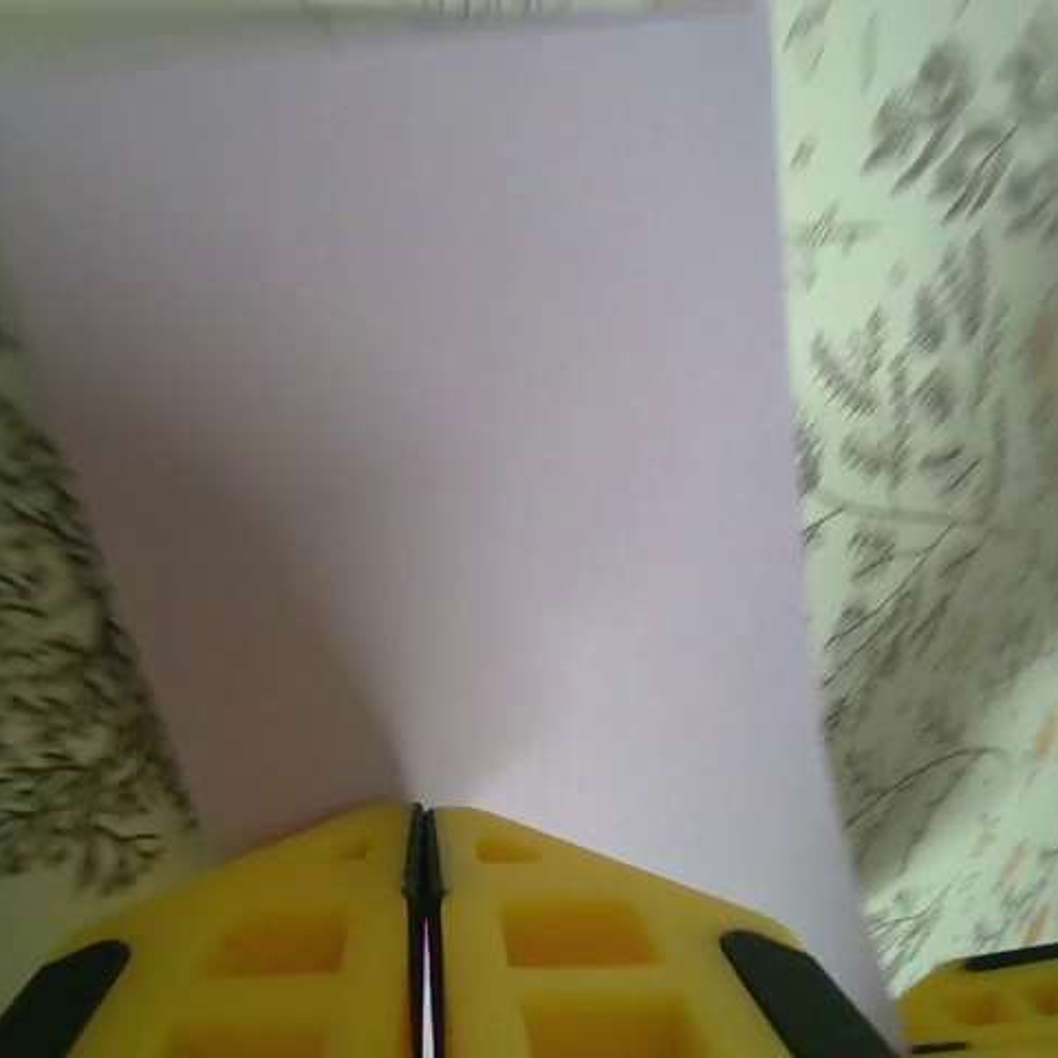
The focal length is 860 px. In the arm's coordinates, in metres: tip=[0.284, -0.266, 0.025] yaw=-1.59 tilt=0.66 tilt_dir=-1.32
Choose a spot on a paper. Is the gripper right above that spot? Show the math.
Paper: pixel (404, 325)
Spot straight below the gripper: (368, 798)
Gap right in the image ≈ 0.001 m
Gap up in the image ≈ 0.055 m
Image right, in the arm's axes = (cos(yaw), sin(yaw)) = (cos(-1.59), sin(-1.59)) = (-0.019, -1.000)
Image up, in the arm's axes = (-sin(yaw), cos(yaw)) = (1.000, -0.019)
Move = gap right × image right + gap up × image up = 0.001 × (-0.019, -1.000) + 0.055 × (1.000, -0.019) = (0.055, -0.002) m
Goal = tip + move = (0.284, -0.266) + (0.055, -0.002) = (0.339, -0.268) m
Length of the move = √(0.055² + (-0.002)²) = 0.055 m
Lined up (within 0.02 m)? 0.055 ≥ 0.02, so no
